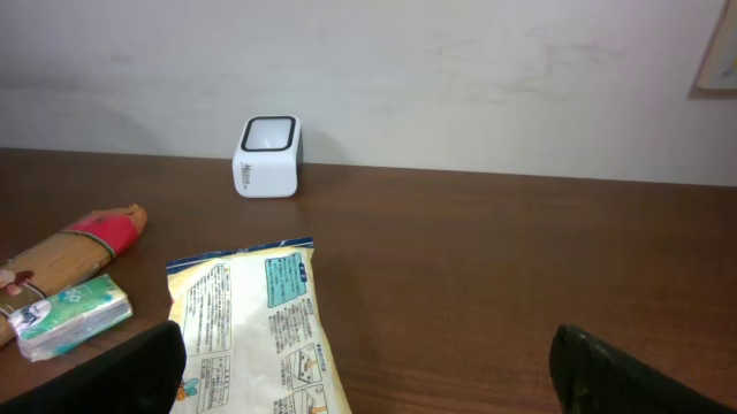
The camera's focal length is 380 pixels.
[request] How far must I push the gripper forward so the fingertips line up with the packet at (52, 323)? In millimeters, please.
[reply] Still 151 mm.
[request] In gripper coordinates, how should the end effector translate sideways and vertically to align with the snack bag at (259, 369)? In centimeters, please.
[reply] You'd move 7.3 cm to the left and 13.6 cm down.
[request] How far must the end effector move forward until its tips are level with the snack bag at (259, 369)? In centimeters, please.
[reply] The snack bag at (259, 369): 11.2 cm.
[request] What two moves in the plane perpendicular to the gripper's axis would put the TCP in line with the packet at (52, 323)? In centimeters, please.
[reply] The sideways and vertical offset from the gripper's axis to the packet at (52, 323) is 24.6 cm to the left and 13.3 cm down.
